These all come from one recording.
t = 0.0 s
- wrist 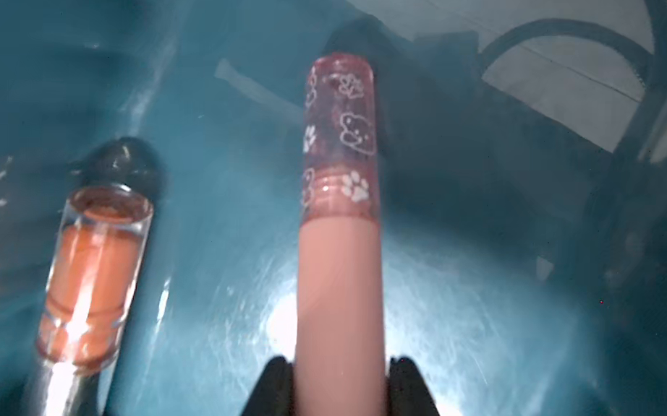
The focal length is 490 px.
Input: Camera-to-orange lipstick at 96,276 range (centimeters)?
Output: 13 centimeters
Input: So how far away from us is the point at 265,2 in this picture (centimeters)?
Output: 12 centimeters
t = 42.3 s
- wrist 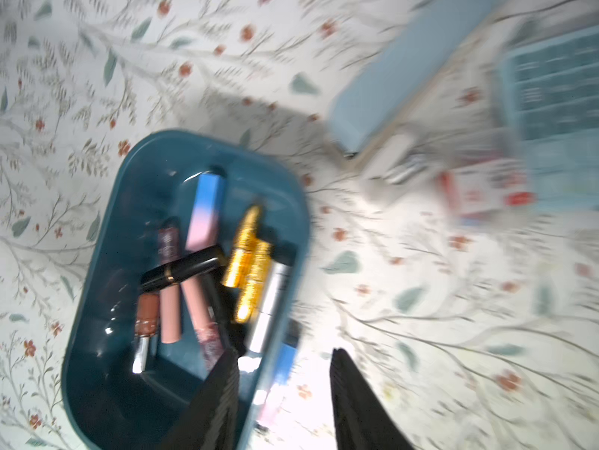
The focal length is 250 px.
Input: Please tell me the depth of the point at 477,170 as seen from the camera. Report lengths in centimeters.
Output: 19 centimeters
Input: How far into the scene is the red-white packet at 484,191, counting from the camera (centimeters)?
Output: 19 centimeters
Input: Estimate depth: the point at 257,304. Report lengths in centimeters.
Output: 22 centimeters
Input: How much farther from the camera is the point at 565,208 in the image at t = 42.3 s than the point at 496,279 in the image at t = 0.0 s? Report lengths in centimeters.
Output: 7 centimeters
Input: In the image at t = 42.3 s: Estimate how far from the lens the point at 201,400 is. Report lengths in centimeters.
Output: 7 centimeters
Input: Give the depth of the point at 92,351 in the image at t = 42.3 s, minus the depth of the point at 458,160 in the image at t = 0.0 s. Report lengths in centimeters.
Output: 7 centimeters
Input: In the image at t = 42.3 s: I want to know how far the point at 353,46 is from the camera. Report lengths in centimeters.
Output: 23 centimeters
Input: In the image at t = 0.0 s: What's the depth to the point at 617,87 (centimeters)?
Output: 11 centimeters
